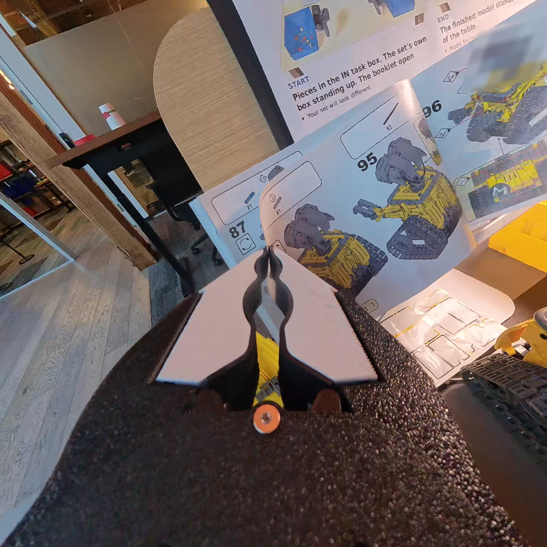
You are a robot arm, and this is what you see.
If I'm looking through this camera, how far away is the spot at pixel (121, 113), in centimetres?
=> It's 261.0 cm away.
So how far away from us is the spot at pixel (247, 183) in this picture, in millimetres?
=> Maybe 141 mm.
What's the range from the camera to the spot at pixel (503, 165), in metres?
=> Its depth is about 0.177 m.
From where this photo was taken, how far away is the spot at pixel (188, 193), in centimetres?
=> Looks like 188.6 cm.
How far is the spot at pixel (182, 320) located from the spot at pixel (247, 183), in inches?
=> That's roughly 3.7 in.
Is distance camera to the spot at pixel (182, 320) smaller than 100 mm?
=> Yep.
